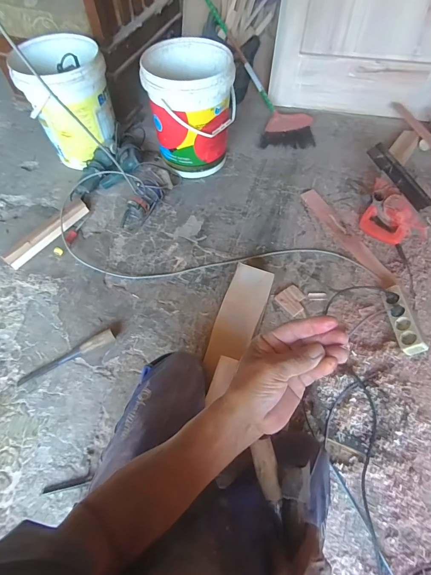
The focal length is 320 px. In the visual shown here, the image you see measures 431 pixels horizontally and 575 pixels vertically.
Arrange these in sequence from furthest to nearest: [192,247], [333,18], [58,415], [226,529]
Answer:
[333,18] > [192,247] > [58,415] > [226,529]

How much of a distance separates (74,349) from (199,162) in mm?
795

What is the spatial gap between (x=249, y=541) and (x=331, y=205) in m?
1.052

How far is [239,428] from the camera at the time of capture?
33.2 centimetres

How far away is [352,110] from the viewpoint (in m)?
1.455

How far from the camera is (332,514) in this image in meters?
0.692

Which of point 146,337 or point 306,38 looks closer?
point 146,337

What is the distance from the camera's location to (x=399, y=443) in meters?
0.733

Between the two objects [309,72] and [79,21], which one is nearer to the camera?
[79,21]

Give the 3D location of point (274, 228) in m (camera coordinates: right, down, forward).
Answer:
(0.209, -0.212, 1.127)

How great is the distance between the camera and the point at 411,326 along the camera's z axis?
835mm

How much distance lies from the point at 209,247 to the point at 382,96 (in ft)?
3.553

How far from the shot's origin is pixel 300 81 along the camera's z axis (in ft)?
4.711

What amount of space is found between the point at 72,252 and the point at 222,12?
4.327 ft

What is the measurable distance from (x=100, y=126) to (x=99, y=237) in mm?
441

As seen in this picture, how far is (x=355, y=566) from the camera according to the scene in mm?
651

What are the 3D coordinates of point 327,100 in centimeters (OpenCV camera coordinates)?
(51.6, -86.4, 145.8)

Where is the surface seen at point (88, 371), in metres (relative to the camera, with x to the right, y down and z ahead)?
(-0.350, 0.232, 0.870)

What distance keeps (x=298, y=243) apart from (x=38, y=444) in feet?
3.123

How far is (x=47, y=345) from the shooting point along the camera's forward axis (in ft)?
3.006

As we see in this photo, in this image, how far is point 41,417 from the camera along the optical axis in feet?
2.664

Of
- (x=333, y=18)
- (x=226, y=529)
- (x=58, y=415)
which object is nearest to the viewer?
(x=226, y=529)

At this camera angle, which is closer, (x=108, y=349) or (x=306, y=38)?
(x=108, y=349)
